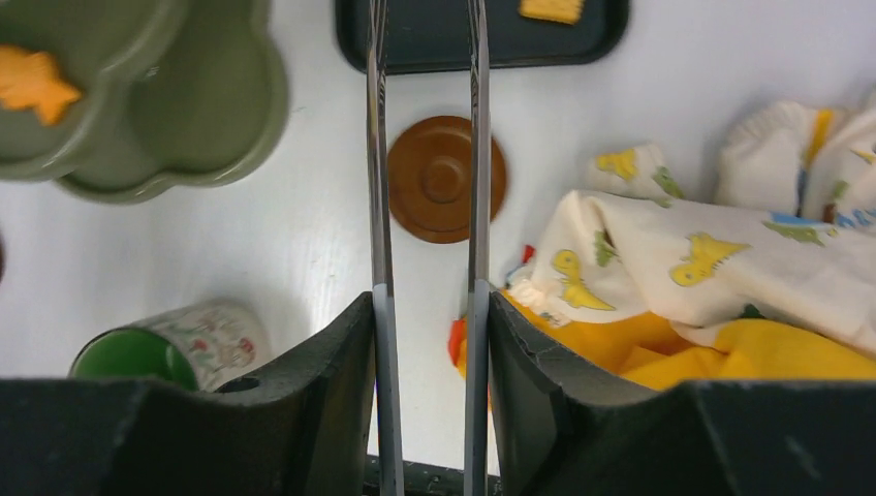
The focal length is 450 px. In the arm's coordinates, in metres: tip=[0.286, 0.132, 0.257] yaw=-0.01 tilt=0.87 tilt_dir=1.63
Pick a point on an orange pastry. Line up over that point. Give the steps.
Orange pastry: at (34, 90)
Going straight down, the gripper lands at: (459, 262)
Offset right in the image ≈ -0.252 m
Offset up in the image ≈ 0.111 m
Image right, in the arm's axes = (cos(yaw), sin(yaw)) = (cos(-0.01), sin(-0.01)) = (1.000, -0.010)
Image up, in the arm's axes = (-sin(yaw), cos(yaw)) = (0.010, 1.000)
Move = offset right · image right + offset up · image up = -0.252 · (1.000, -0.010) + 0.111 · (0.010, 1.000) = (-0.251, 0.114) m
Target = tip + move = (0.286, 0.132) + (-0.251, 0.114) = (0.035, 0.246) m
Distance to move = √((-0.251)² + 0.114²) = 0.276 m
Lined up before the move (within 0.02 m)? 0.276 ≥ 0.02, so no
